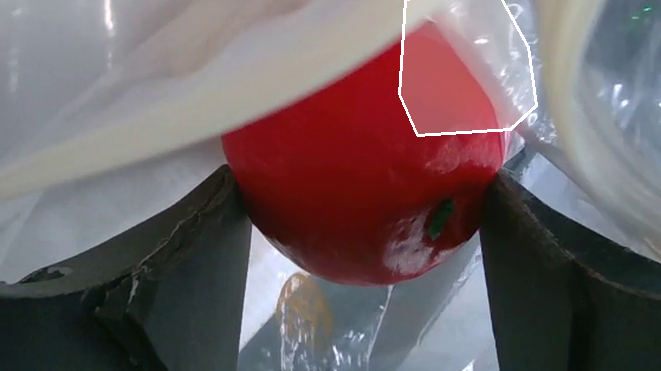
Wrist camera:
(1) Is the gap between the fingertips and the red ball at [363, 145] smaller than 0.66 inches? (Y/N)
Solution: N
